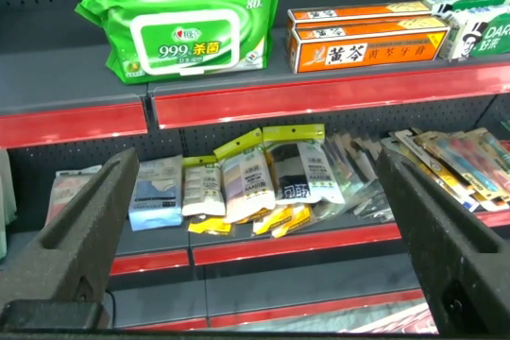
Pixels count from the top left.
| the white pack at (202, 196) width (real) | 8.5 cm. |
| farthest of the green wipes pack at (175, 38) and the white pack at (202, 196) | The white pack. |
